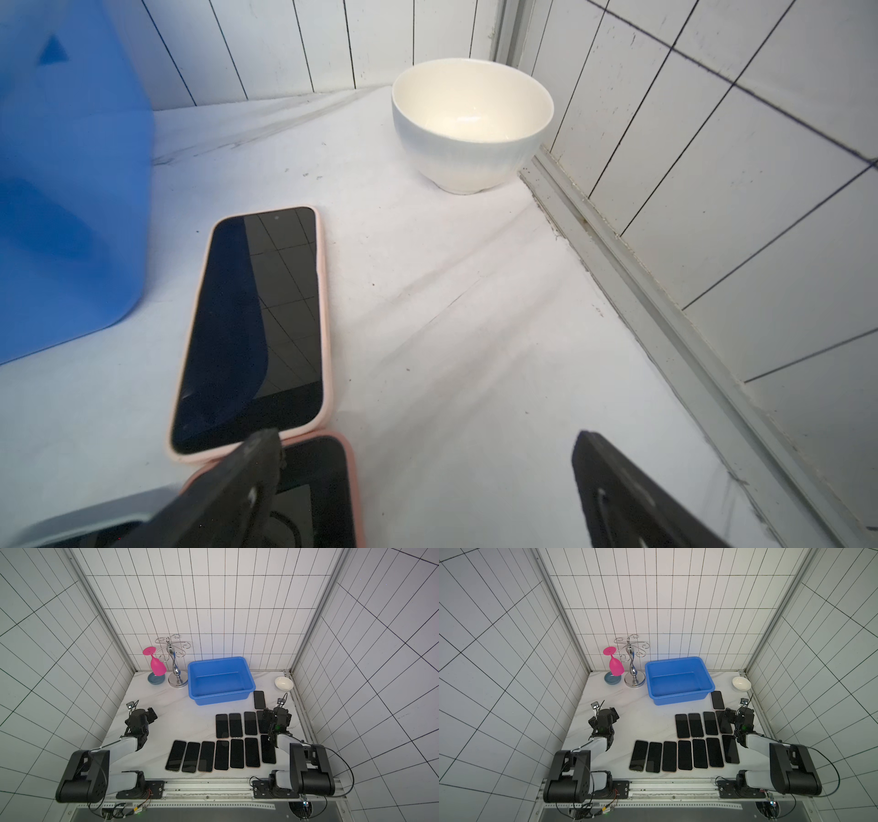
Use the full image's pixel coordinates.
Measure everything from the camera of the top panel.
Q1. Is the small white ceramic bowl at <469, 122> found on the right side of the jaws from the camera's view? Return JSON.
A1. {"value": true}

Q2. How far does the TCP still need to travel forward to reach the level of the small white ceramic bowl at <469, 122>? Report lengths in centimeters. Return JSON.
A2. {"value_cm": 27.8}

